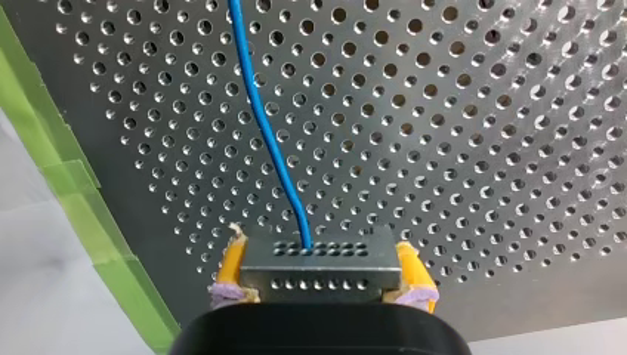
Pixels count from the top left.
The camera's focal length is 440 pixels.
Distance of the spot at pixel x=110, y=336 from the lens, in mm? Approx. 426 mm
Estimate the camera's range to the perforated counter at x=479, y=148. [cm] Approx. 29.1 cm
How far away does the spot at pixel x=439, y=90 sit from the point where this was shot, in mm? Approx. 277 mm
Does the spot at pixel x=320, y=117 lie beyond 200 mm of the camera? Yes
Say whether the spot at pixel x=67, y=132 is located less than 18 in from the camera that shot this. Yes
